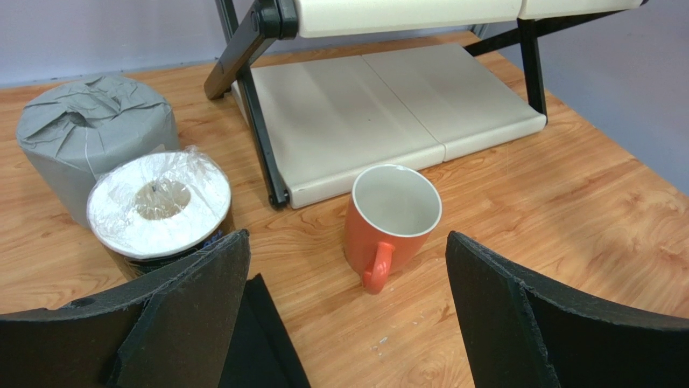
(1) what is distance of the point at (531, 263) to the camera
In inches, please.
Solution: 16.5
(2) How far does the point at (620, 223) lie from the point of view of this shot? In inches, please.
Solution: 19.4
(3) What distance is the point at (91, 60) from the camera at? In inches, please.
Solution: 19.8
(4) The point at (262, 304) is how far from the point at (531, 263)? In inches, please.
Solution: 12.4
